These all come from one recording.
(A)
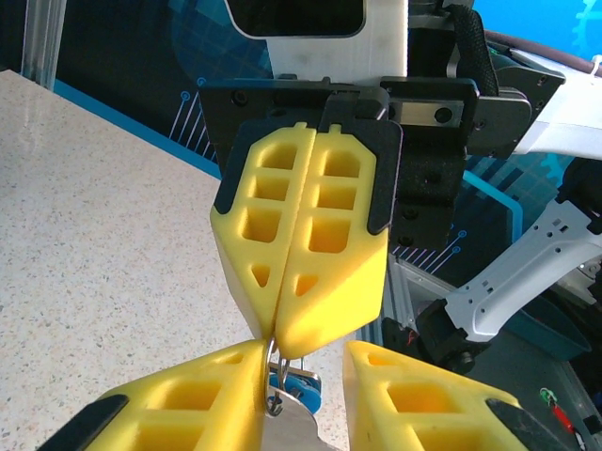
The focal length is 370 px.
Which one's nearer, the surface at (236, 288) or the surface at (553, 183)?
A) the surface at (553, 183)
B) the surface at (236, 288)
B

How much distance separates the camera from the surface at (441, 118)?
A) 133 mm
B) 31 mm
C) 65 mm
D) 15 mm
A

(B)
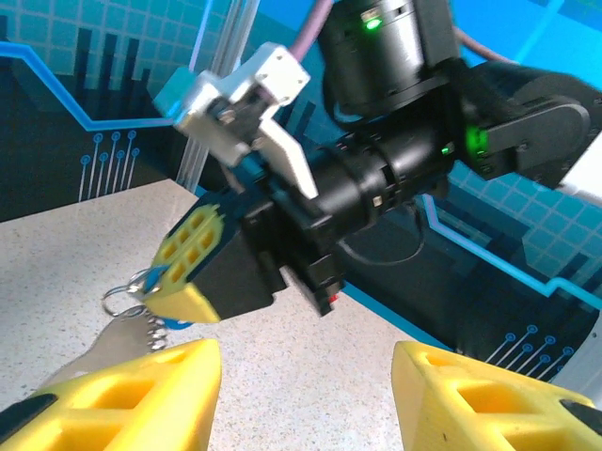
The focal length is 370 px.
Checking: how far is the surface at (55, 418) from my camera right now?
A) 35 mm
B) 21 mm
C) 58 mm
C

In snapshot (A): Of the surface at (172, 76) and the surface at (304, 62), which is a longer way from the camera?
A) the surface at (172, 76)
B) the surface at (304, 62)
A

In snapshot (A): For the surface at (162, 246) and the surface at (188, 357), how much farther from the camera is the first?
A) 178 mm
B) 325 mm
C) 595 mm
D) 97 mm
D

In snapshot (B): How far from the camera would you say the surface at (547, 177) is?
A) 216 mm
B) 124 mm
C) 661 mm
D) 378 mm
A

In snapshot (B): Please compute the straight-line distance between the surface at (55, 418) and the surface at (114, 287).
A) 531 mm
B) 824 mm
A

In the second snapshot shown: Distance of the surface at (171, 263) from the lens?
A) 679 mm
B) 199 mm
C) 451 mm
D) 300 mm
B

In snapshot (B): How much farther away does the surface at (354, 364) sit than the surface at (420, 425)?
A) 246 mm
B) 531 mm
B

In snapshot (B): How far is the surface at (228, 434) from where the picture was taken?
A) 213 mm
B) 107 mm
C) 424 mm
C

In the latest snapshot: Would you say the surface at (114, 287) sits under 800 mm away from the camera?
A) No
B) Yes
B

